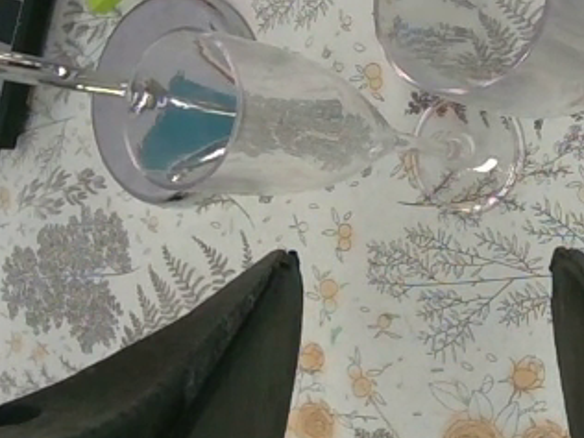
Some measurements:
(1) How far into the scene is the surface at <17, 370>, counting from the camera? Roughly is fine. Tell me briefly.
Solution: Close to 0.68m.
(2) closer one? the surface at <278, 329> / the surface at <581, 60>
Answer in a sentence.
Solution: The surface at <278, 329> is closest.
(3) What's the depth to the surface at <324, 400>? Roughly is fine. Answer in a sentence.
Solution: It's about 0.49m away.
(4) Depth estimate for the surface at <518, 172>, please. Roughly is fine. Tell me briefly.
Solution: Approximately 0.41m.
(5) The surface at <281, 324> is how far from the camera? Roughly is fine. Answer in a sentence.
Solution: It's roughly 0.13m from the lens.
